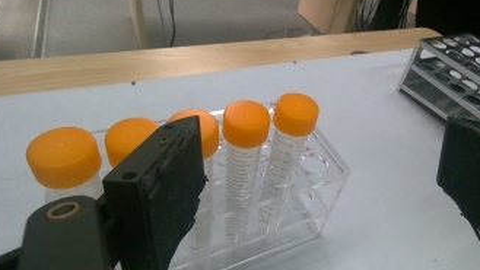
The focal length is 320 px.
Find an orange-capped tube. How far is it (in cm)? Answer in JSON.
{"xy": [130, 130], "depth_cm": 12.0}
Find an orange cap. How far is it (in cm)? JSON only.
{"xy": [64, 159], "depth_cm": 10.6}
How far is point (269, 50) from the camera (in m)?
0.482
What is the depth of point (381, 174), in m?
0.298
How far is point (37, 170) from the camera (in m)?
0.105
